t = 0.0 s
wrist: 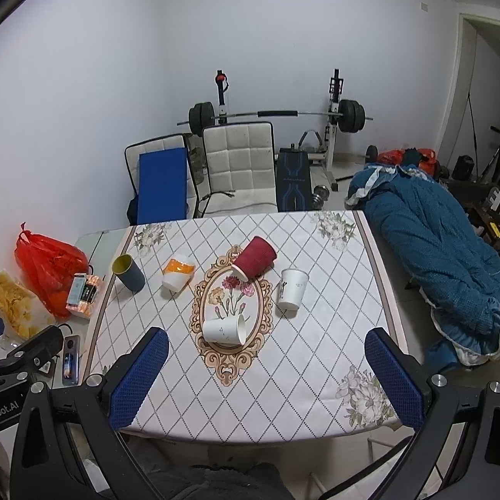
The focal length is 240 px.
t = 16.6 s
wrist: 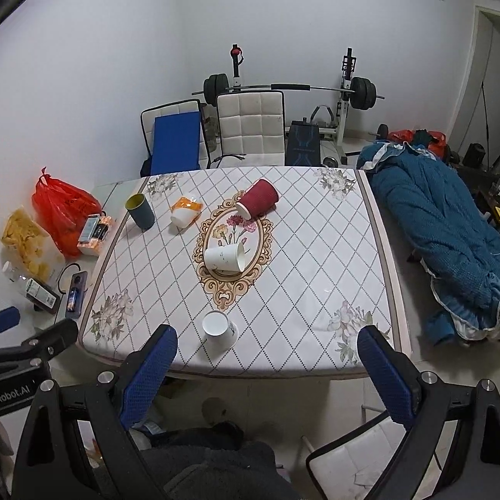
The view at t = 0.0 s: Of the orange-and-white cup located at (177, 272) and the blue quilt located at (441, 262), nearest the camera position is the orange-and-white cup.
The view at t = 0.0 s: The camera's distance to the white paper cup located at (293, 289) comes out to 0.582 meters.
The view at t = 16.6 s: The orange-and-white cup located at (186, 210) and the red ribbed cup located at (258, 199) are 0.218 meters apart.
